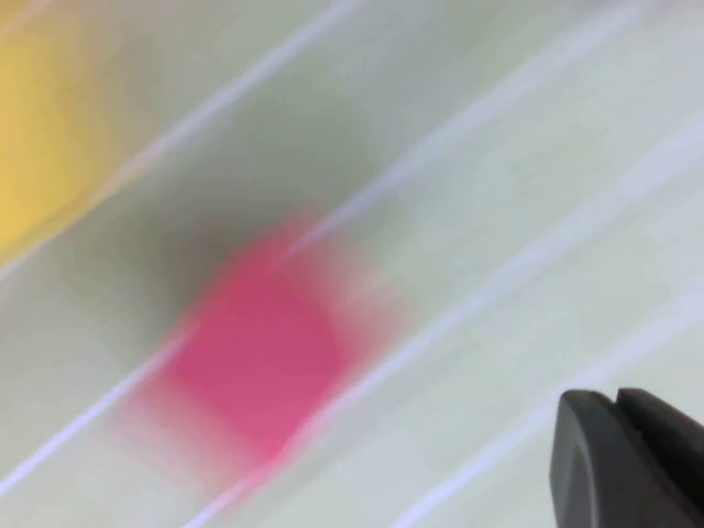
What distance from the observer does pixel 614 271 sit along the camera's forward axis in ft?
0.688

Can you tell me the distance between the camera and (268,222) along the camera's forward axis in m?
0.190

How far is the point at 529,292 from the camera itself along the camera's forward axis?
0.676ft

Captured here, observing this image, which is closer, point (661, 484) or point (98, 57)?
point (661, 484)

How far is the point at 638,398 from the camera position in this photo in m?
0.108

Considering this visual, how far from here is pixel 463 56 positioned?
19.2 cm

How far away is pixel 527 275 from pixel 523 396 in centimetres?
3.8

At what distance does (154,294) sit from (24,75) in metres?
0.067

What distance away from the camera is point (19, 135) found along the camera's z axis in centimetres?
17.8

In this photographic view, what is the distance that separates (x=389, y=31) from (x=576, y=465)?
0.133m

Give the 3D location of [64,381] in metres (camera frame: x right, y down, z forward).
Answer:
(-0.079, 0.030, 0.186)

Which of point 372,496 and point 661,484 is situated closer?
point 661,484

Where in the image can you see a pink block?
(259, 363)

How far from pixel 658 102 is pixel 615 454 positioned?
148 millimetres

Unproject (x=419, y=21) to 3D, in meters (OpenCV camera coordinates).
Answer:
(0.020, -0.071, 0.188)

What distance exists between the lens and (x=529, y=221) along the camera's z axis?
0.204 metres

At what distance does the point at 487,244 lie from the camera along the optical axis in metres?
0.203
